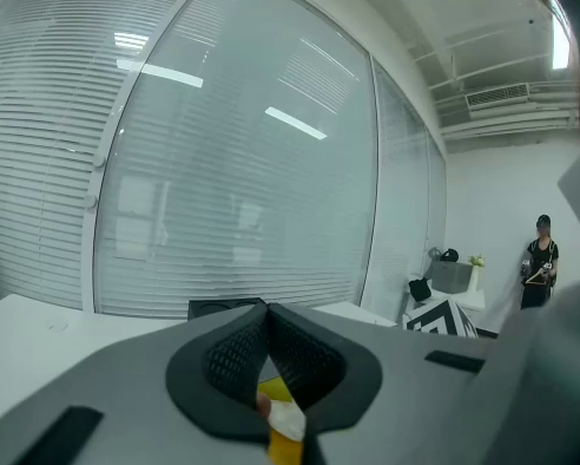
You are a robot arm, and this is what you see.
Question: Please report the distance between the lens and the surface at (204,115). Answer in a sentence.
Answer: The depth is 39.4 cm.

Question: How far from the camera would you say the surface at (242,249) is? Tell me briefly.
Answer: 50.8 cm from the camera.

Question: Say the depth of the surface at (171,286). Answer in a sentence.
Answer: The surface at (171,286) sits about 39.9 cm away.

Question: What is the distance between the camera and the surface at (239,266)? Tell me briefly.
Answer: Somewhere near 51.0 cm.

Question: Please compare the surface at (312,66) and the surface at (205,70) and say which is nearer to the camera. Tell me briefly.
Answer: Looks like the surface at (205,70).

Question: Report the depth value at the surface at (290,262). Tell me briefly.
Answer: Approximately 61.3 cm.

